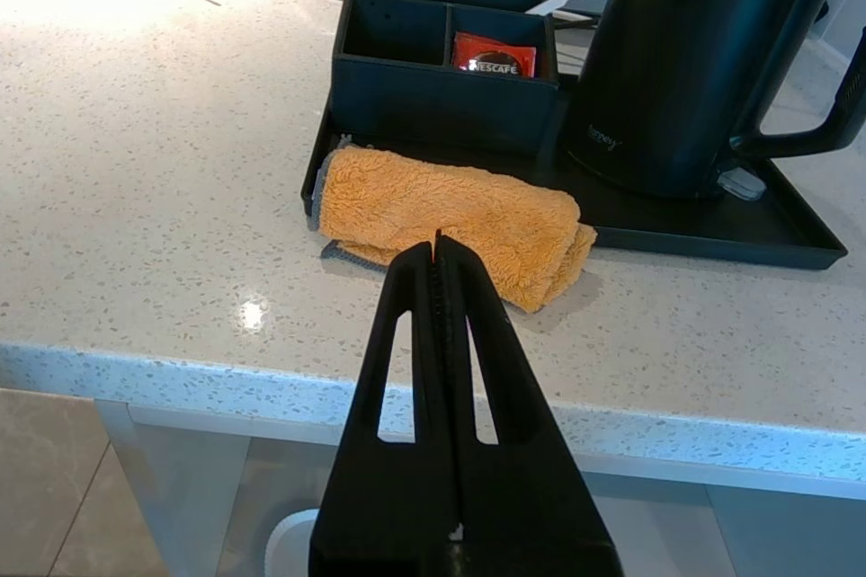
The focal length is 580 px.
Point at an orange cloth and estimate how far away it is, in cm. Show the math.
Position in the image: (452, 217)
Endpoints: (322, 181), (584, 264)
Size in the image = √((584 − 322)² + (264 − 181)²) = 275 px
True size ≈ 15.4 cm
Distance from the camera = focal length × true size / size in the image = 580 × 15.4 / 275 = 32.5 cm
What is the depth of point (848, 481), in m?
0.31
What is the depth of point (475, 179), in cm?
32.2
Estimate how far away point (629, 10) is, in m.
0.38
